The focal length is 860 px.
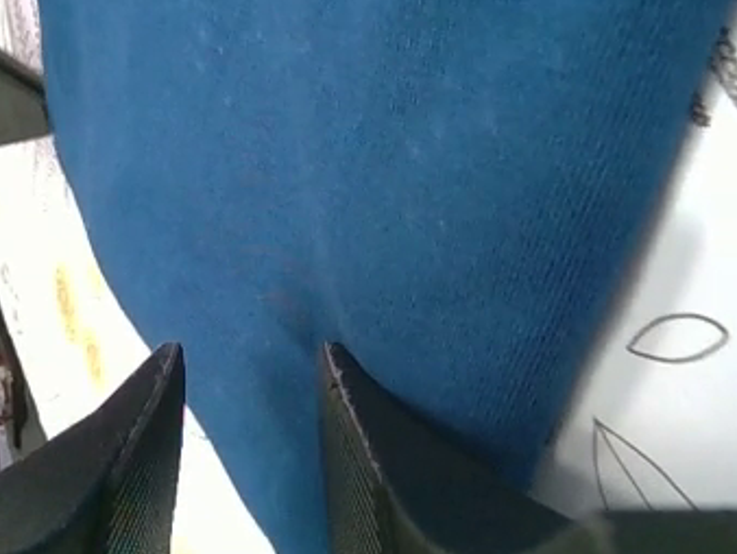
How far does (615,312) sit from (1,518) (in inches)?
2.73

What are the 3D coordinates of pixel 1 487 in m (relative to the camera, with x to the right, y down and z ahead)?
(-0.037, 0.021, 0.082)

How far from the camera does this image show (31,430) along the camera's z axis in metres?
0.493

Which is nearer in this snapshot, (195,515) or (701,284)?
(701,284)

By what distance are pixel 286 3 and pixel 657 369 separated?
0.245ft

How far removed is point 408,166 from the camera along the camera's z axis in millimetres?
111

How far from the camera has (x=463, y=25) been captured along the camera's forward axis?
0.099m

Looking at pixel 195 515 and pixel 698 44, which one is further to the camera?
pixel 195 515

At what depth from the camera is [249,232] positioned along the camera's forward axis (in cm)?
16.0

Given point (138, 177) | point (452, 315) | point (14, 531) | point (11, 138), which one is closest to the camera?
point (14, 531)

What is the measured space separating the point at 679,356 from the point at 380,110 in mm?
47

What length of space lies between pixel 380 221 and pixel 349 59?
0.88 inches

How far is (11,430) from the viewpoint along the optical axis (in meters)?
0.536

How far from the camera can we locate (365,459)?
9.5cm

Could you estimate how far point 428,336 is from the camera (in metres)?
0.116

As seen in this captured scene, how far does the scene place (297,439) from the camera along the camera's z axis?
0.156 metres

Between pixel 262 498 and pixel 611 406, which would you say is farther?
pixel 262 498

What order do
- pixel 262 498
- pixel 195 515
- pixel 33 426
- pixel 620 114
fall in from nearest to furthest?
pixel 620 114
pixel 262 498
pixel 195 515
pixel 33 426

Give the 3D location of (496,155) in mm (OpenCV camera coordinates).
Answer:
(14, -14, 99)

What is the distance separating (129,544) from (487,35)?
6.6 cm

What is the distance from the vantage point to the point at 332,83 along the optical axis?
0.400 feet

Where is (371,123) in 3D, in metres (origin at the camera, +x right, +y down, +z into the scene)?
(0.000, -0.021, 0.116)

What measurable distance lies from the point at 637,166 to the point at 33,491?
0.225 feet
